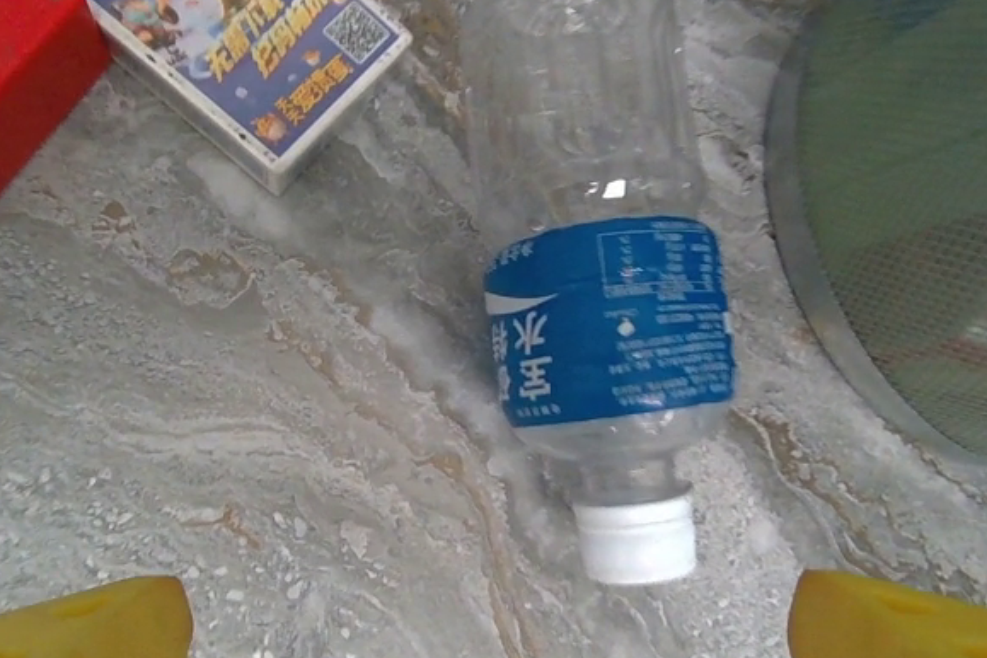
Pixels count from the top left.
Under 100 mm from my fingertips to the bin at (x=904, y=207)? No
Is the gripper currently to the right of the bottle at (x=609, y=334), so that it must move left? No
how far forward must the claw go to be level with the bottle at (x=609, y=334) 7 cm
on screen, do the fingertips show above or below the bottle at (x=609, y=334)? Below
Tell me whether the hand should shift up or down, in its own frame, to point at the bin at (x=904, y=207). Up
